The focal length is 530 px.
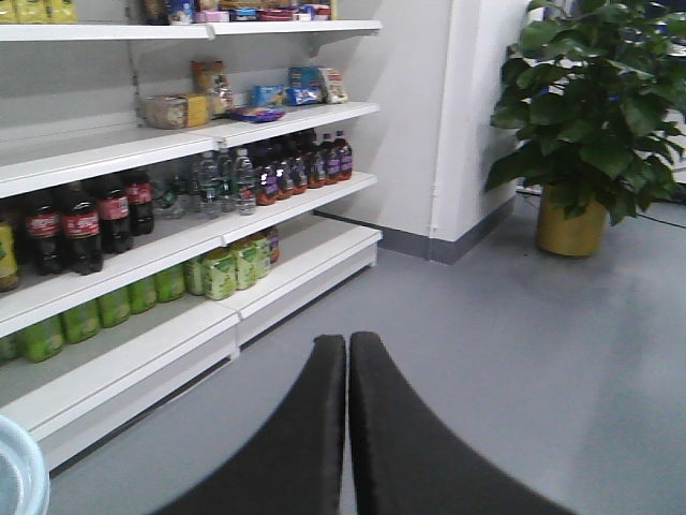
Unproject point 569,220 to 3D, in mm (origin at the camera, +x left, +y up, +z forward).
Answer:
(-1075, 93, 2488)

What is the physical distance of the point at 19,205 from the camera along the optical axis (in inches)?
51.92

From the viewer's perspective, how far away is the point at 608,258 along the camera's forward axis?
8.439ft

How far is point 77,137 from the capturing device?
1.527m

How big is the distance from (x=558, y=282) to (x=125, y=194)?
1.781 meters

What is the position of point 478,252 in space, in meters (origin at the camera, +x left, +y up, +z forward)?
(-0.687, -0.061, 2.619)

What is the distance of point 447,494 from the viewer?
0.062m

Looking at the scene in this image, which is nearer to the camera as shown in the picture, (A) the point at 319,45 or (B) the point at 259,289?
(B) the point at 259,289

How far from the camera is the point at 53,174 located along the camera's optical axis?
117.9 centimetres

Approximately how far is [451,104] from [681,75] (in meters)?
0.894

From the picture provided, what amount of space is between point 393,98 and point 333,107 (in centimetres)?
42.0

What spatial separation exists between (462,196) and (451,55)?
61.2 centimetres

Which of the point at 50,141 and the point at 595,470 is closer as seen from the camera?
the point at 595,470

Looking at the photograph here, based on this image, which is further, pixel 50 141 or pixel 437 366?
pixel 437 366

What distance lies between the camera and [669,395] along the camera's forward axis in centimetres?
161.8

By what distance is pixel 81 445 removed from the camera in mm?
1322

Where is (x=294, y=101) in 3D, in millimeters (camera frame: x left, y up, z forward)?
(179, 556, 2130)

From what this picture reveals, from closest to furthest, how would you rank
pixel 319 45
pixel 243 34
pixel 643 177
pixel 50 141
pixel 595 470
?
pixel 595 470, pixel 50 141, pixel 243 34, pixel 643 177, pixel 319 45

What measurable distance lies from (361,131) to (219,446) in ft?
5.397

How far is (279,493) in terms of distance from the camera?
0.062 meters

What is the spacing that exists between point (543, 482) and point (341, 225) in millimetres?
1420

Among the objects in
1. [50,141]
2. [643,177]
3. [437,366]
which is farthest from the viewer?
[643,177]

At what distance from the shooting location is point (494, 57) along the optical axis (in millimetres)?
2333
